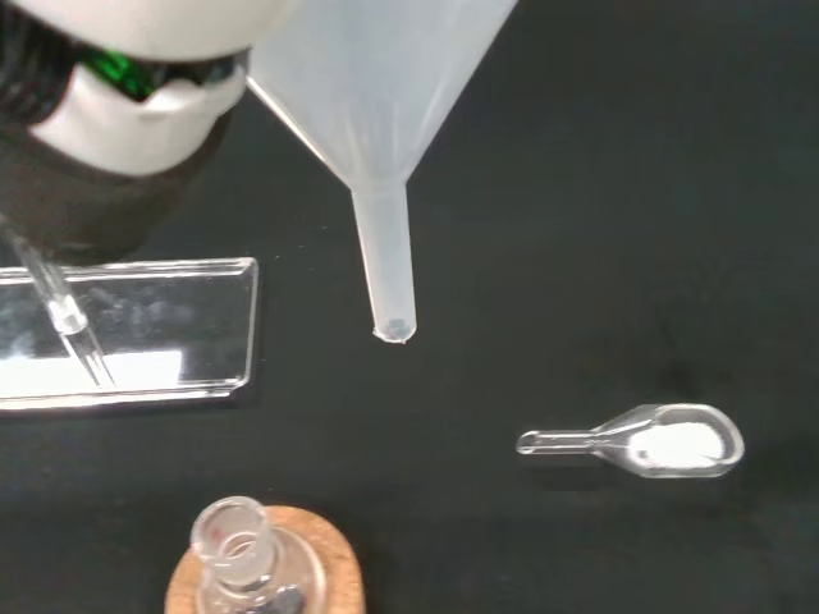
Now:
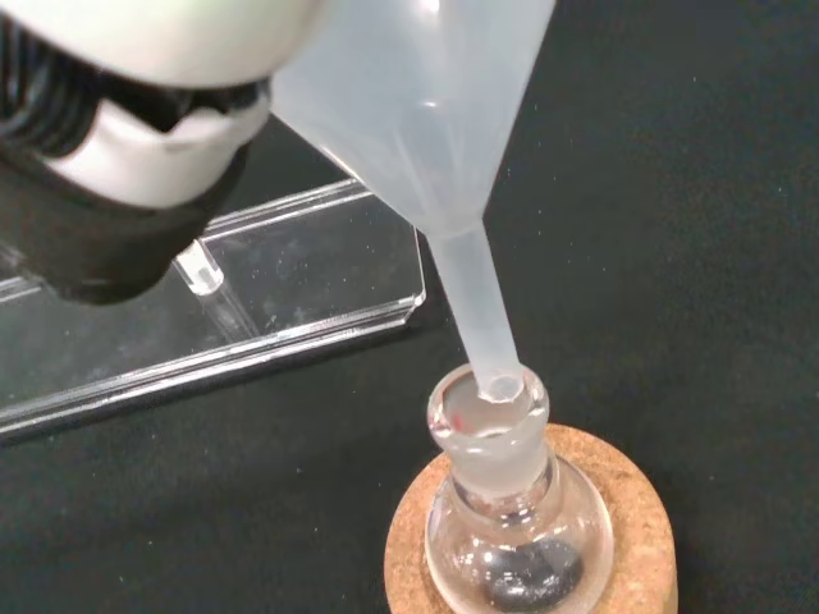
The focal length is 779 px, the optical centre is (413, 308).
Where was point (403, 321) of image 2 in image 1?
[226, 394]
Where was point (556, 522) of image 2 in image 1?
[286, 583]
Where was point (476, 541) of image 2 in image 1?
[230, 592]
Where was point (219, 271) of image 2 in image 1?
[84, 316]
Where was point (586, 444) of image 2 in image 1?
[324, 531]
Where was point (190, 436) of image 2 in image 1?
[33, 455]
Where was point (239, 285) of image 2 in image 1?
[99, 333]
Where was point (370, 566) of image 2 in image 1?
[156, 586]
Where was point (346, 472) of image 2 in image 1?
[153, 510]
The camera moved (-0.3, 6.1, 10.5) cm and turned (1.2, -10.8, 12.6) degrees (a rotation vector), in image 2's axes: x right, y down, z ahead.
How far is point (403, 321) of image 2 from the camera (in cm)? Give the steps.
Same point in image 1: (226, 394)
Lens distortion: small
With the camera's turn undone = (226, 394) rotated by (-1.2, 10.8, -12.6) degrees = (399, 430)
Parallax in y = 430 - 321 = 109 px
Pixels from centre = 430 - 308 = 122 px
Depth = (focal length · move down - pixels from centre · move ahead) / parallax = (779 · 6.1 - 122 · 10.5) / 109 = (4751.9 - 1281) / 109 = 3470.9 / 109 = 31.8 cm
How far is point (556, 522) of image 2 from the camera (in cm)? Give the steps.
Same point in image 1: (286, 583)
Lens distortion: small
With the camera's turn undone = (286, 583) rotated by (-1.2, 10.8, -12.6) degrees = (497, 605)
Parallax in y = 605 - 522 = 83 px
Pixels from centre = 605 - 308 = 297 px
Depth = (focal length · move down - pixels from centre · move ahead) / parallax = (779 · 6.1 - 297 · 10.5) / 83 = (4751.9 - 3118.5) / 83 = 1633.4 / 83 = 19.7 cm
